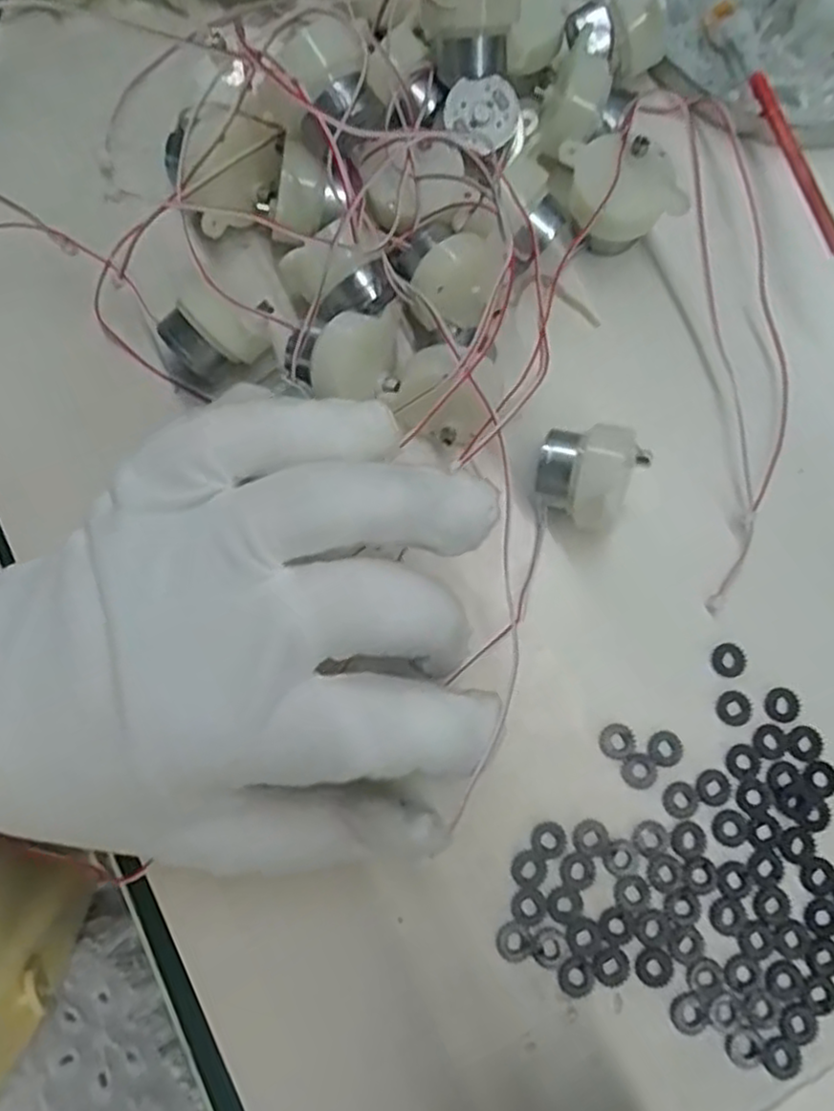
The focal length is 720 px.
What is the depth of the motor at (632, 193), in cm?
24.3
